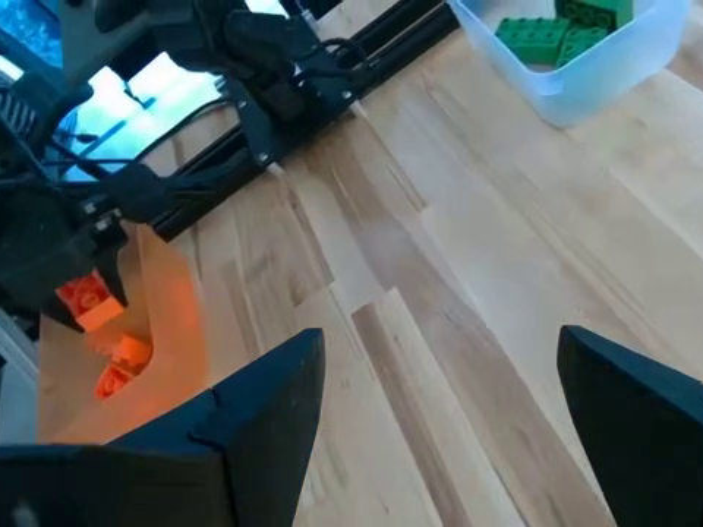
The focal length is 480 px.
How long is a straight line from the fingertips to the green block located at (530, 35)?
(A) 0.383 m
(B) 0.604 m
A
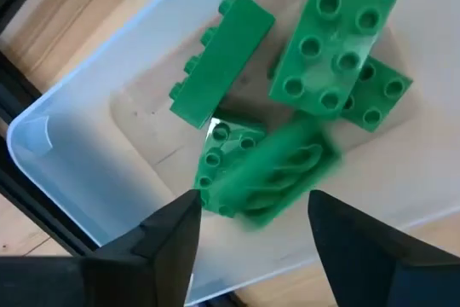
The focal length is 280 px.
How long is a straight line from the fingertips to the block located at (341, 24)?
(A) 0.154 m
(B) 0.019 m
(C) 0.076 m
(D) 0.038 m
C
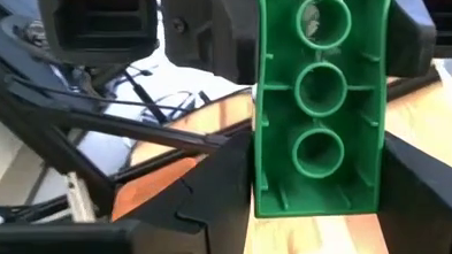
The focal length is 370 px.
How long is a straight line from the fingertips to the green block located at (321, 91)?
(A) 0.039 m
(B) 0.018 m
B
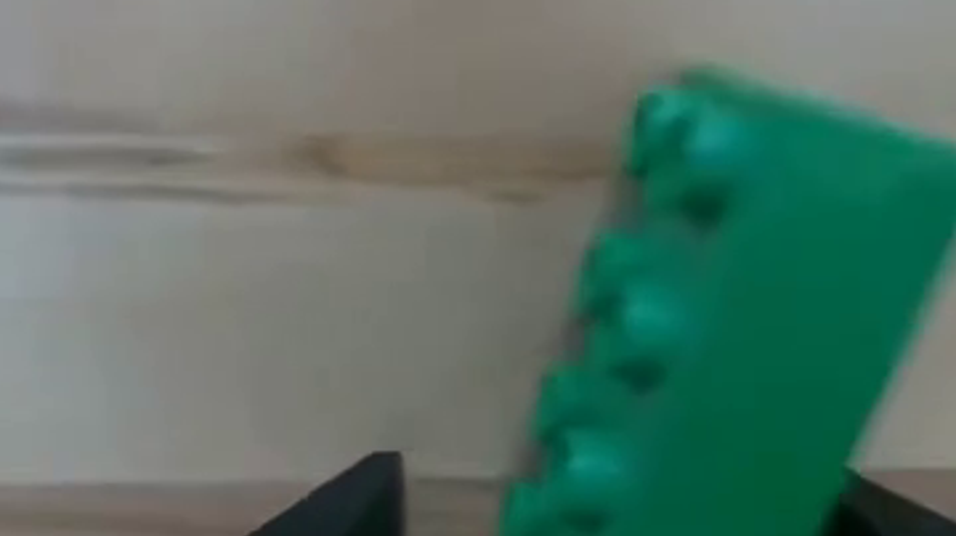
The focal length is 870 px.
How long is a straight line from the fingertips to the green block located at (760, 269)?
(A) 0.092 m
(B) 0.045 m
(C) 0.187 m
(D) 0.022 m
B
